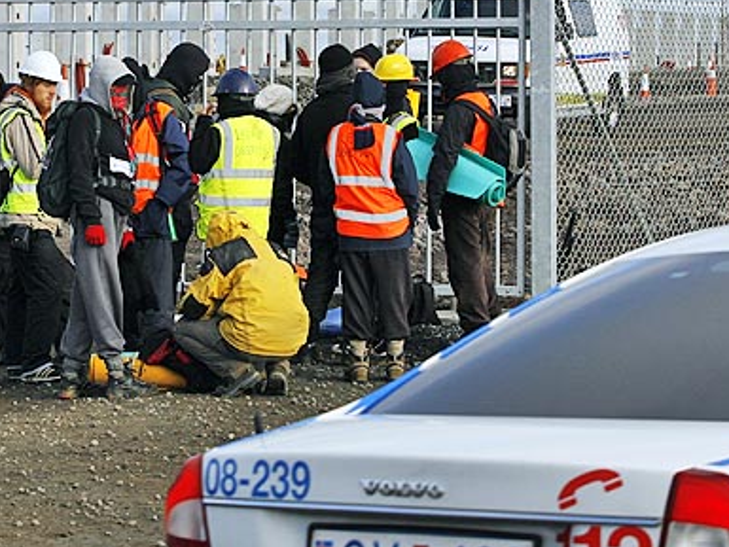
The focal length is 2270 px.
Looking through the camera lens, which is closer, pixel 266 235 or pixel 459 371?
pixel 459 371

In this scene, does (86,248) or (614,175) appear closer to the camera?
(86,248)

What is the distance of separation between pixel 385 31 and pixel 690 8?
241cm

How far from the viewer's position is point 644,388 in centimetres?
447

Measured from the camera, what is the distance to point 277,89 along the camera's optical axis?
13271mm

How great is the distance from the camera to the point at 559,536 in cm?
393

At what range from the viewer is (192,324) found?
12.5m

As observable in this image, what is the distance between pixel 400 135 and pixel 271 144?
0.76 m

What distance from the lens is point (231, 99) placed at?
1295 cm

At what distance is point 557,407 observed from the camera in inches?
177

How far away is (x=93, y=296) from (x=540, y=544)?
27.7ft

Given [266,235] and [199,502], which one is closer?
[199,502]

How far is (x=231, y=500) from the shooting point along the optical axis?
4.37 m

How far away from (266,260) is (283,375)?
25.5 inches

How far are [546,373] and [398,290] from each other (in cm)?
831

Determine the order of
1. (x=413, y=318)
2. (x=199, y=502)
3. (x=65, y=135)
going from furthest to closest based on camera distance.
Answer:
1. (x=413, y=318)
2. (x=65, y=135)
3. (x=199, y=502)

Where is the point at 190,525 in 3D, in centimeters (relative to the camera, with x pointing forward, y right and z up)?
(448, -34, -49)

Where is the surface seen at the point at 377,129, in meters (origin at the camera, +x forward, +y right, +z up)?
(12.79, 0.07, 0.81)

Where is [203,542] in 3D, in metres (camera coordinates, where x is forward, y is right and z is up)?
(4.43, -0.31, -0.52)

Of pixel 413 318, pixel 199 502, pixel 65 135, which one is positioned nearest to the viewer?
pixel 199 502

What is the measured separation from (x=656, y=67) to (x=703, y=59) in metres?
0.35

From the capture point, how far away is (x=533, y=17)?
14688mm

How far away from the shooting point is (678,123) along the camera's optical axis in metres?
18.4
